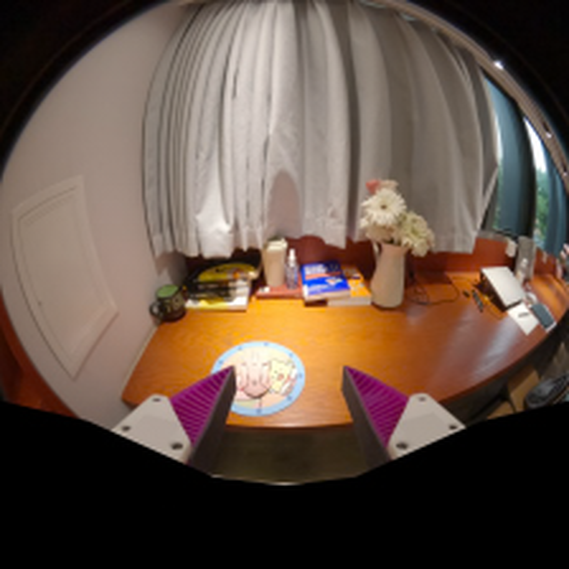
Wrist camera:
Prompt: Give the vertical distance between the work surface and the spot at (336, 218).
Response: 26.7 cm

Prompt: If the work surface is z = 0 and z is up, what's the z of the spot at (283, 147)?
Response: 47.5 cm

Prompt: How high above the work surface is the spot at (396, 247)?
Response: 20.7 cm

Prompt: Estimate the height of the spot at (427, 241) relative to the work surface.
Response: 24.8 cm

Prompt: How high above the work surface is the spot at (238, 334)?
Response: 0.0 cm

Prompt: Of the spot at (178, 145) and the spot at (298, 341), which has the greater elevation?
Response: the spot at (178, 145)

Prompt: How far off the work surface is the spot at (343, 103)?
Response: 62.5 cm

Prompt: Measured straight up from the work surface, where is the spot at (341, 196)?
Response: 33.4 cm

